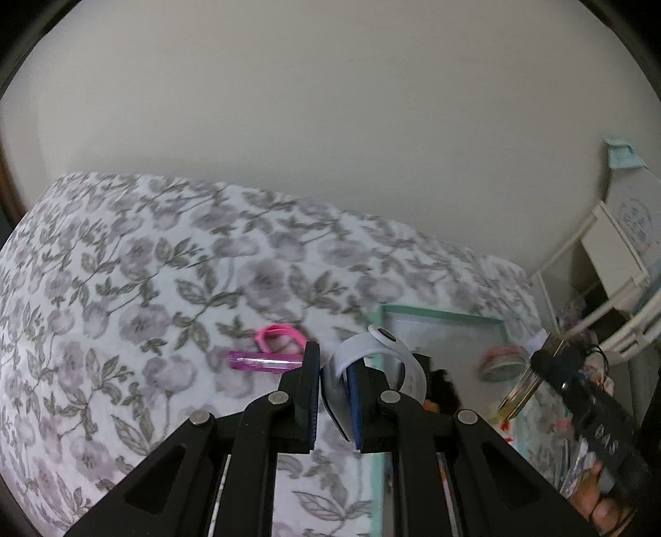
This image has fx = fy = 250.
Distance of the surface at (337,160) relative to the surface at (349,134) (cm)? approximately 5.1 cm
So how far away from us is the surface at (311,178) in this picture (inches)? approximately 16.2 in
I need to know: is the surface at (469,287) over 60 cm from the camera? no
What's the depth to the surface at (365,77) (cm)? approximately 27.5 cm
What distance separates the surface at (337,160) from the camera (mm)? approximately 385 mm
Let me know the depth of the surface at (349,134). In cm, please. approximately 34.9 cm
